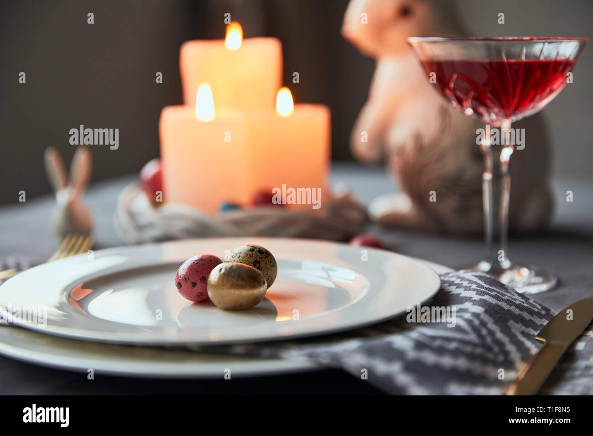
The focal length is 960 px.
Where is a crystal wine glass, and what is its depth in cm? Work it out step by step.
Position in the image: (498, 105)
Edge pixels: (495, 39), (516, 290)
Apparent size = √((516 − 495)² + (290 − 39)²) = 252 px
True size ≈ 16.7 cm
Distance from the camera = focal length × true size ÷ apparent size = 960 × 16.7 ÷ 252 = 63.6 cm
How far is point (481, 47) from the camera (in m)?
0.612
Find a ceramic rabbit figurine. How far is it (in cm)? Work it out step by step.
Position in the image: (69, 191)
Edge pixels: (59, 152), (73, 232)
Apparent size = √((73 − 59)² + (232 − 152)²) = 81 px
True size ≈ 6.6 cm
Distance from the camera = focal length × true size ÷ apparent size = 960 × 6.6 ÷ 81 = 78.2 cm
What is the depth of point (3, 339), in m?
0.462
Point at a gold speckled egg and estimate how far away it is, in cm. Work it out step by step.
Position in the image: (236, 286)
Edge pixels: (207, 283), (267, 288)
Apparent size = √((267 − 207)² + (288 − 283)²) = 60 px
True size ≈ 3.1 cm
Distance from the camera = focal length × true size ÷ apparent size = 960 × 3.1 ÷ 60 = 49.6 cm
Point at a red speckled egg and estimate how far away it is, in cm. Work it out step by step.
Position in the image: (195, 276)
Edge pixels: (184, 298), (207, 254)
Apparent size = √((207 − 184)² + (298 − 254)²) = 50 px
True size ≈ 2.6 cm
Distance from the camera = focal length × true size ÷ apparent size = 960 × 2.6 ÷ 50 = 49.9 cm
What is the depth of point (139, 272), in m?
0.576
